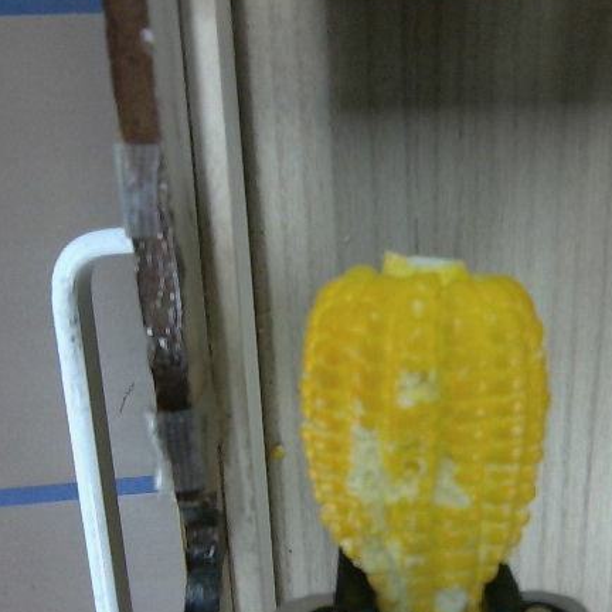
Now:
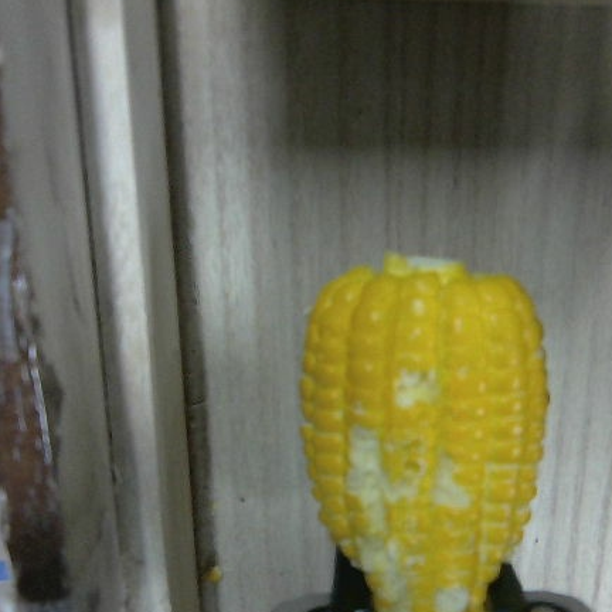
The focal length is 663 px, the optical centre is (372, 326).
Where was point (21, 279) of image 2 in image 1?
[164, 183]
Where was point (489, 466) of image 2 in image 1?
moved
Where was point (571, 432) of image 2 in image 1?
[565, 341]
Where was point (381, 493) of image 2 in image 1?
moved
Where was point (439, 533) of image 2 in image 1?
moved
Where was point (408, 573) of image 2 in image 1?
moved
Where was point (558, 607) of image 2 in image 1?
on the gripper
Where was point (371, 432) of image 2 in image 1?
moved
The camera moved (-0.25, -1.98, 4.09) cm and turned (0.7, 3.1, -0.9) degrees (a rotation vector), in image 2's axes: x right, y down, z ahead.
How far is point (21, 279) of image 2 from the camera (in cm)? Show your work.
Same point in image 1: (164, 183)
Lens distortion: small
Corrected for the turn = (164, 183) rotated by (-0.7, -3.1, 0.9) degrees = (127, 185)
Disparity in x = 127 - 21 = 106 px
Pixels from centre = 127 - 372 = -245 px
Depth = (focal length * move right - pixels from centre * move ahead) / disparity = (663 * (-0.25) - (-245) * 4.09) / 106 = (-165.75 - (-1002.05)) / 106 = 836.3 / 106 = 7.9 cm
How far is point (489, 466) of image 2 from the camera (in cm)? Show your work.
Same point in image 1: it moved, so can't triangulate
Estimated depth: about 11.6 cm
